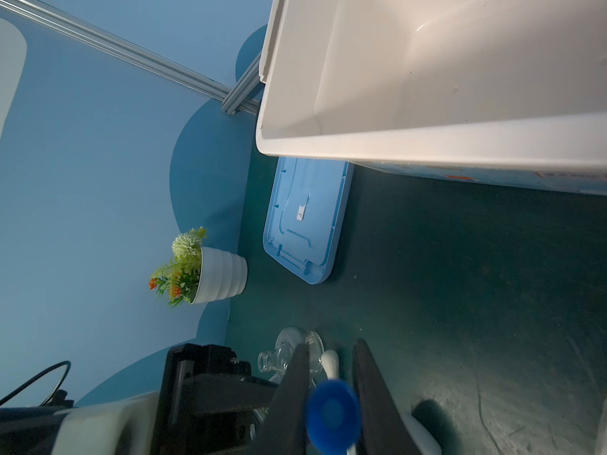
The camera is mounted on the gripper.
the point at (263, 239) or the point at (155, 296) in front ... The point at (263, 239).
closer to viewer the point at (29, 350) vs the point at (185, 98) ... The point at (29, 350).
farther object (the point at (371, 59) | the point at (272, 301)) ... The point at (272, 301).
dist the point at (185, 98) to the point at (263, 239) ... 47 cm.
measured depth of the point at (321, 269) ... 41 cm.
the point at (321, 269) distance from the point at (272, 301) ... 19 cm.
